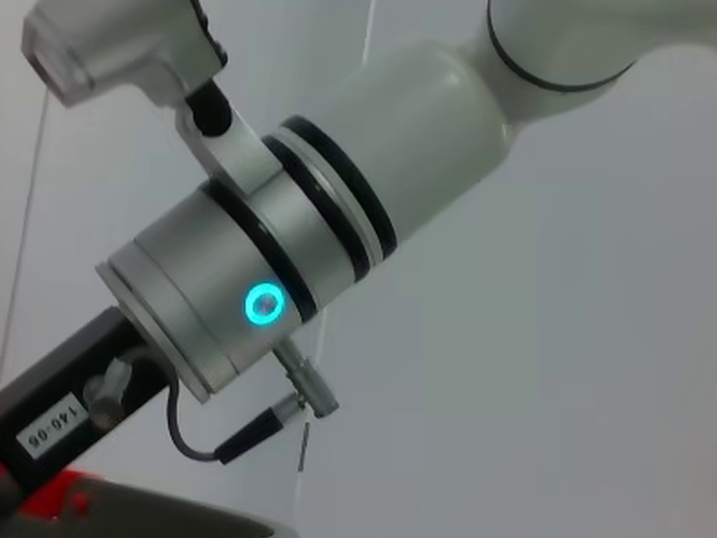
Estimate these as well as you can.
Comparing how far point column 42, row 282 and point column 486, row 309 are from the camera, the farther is point column 486, row 309.
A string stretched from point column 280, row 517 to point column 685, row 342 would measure 36.1 centimetres.
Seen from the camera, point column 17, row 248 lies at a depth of 62.2 centimetres.
